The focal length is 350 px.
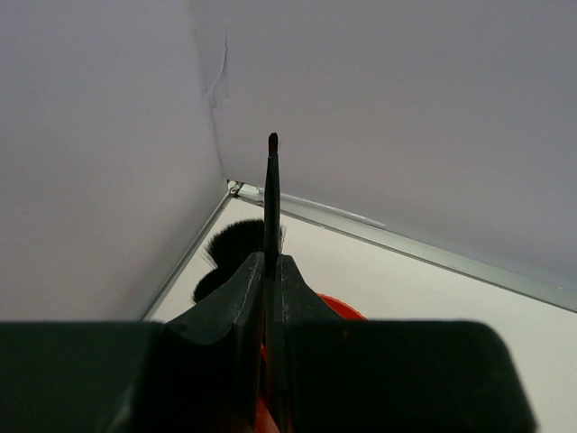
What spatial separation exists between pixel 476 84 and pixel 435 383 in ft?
0.91

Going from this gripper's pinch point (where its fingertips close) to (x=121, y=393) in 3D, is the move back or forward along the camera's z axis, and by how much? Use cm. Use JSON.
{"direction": "back", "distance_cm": 11.7}

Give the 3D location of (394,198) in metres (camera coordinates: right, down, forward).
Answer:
(0.117, -0.026, 0.377)

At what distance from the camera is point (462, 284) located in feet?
1.19

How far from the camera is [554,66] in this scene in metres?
0.22

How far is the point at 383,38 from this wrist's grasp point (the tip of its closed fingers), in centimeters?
19.8

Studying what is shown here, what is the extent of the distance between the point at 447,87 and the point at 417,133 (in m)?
0.05

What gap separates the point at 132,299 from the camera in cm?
37.1

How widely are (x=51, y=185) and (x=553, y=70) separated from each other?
0.34m

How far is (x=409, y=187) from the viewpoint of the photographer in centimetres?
35.5

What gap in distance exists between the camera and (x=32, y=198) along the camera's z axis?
0.23 m

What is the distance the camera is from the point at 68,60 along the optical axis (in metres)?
0.23

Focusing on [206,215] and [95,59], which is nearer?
[95,59]

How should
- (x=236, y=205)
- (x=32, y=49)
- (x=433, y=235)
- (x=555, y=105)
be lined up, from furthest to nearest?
(x=236, y=205) > (x=433, y=235) > (x=555, y=105) > (x=32, y=49)

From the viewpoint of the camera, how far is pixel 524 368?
3.2cm

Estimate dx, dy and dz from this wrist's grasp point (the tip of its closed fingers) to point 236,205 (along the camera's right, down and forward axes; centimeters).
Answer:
(-5.4, -3.8, 28.5)

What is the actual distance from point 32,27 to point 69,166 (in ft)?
0.29

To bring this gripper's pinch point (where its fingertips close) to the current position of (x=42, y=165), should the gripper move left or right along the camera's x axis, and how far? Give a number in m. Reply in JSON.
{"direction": "left", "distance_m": 0.157}

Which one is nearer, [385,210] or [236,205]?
[385,210]

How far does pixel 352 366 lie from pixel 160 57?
330 millimetres

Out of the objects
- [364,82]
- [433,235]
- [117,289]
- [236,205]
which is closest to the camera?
[364,82]

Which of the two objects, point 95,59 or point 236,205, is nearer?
point 95,59

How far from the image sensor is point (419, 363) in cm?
3.1

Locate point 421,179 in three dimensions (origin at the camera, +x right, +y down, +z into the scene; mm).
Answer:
(133, -41, 342)

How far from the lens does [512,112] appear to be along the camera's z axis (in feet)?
0.84

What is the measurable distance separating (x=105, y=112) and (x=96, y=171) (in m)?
0.05

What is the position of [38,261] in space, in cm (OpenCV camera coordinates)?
(-18.0, 2.8, 25.4)
